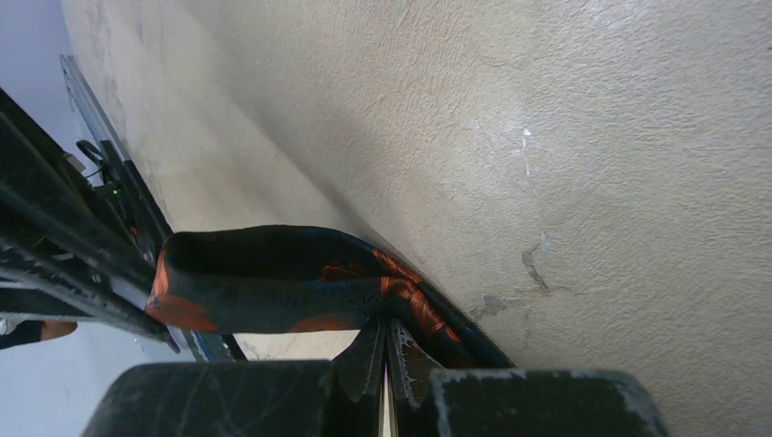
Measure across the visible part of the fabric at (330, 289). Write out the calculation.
Physical span ≈ 8.4 cm
Edges: (158, 265), (428, 303)
Span in pixels = √((428 - 158)² + (303 - 265)²) = 273 px
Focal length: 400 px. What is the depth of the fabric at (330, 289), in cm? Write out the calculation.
Depth = focal length × physical span / span in pixels = 400 × 8.4 / 273 = 12.3 cm
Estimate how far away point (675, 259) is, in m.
0.080
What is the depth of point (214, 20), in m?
0.204
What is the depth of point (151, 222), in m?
0.427
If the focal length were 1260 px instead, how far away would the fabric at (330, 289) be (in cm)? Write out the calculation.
Depth = focal length × physical span / span in pixels = 1260 × 8.4 / 273 = 38.8 cm
